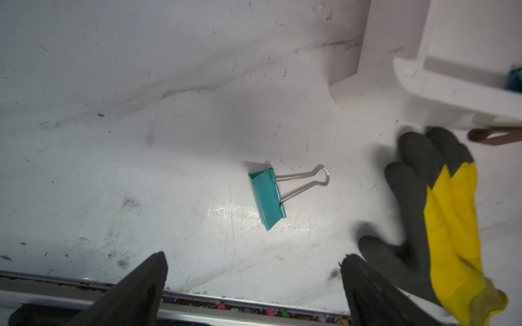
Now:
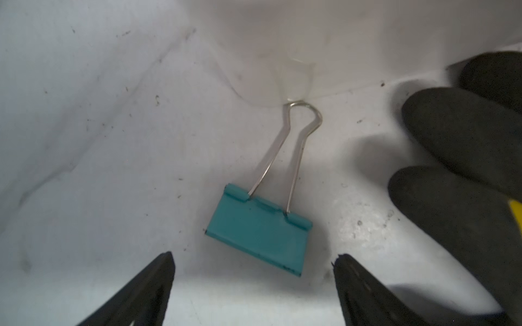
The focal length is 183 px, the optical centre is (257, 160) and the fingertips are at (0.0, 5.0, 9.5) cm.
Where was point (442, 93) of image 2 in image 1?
[420, 136]
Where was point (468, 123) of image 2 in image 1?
[424, 152]
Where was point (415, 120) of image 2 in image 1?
[405, 143]
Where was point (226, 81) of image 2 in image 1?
[328, 83]
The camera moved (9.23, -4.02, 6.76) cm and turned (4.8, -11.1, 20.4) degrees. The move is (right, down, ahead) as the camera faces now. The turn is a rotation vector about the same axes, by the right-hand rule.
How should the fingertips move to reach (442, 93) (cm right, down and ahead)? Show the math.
Same point in image 1: (420, 136)
Lens distortion: small, but non-square pixels can throw off triangulation
Estimated depth: about 8.1 cm
Right of the camera: about 8.2 cm
Down from the camera: about -2.8 cm
From the fingertips = (right, down, depth) - fingertips = (8.2, -2.8, 8.1) - (0.0, 5.0, 9.5) = (8.2, -7.8, -1.4) cm
Would closing now pinch that exact spot? no
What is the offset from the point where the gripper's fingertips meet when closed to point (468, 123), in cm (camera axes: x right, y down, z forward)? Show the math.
Same point in image 1: (424, 152)
Lens distortion: small
Without the rotation = (424, 152) rotated by (-4.8, 11.1, -20.4) degrees = (485, 90)
Disparity in y = 90 - 123 = -33 px
Pixels from centre = 90 - 160 = -70 px
Depth = (focal length * move down - pixels from centre * move ahead) / disparity = (183 * (-4.02) - (-70) * 6.76) / (-33) = (-735.66 - (-473.2)) / (-33) = -262.46 / (-33) = 8.0 cm
Right of the camera: about 9.3 cm
Down from the camera: about -1.5 cm
From the fingertips = (right, down, depth) - fingertips = (9.3, -1.5, 8.0) - (0.0, 5.0, 9.5) = (9.3, -6.5, -1.5) cm
Would closing now pinch that exact spot? no
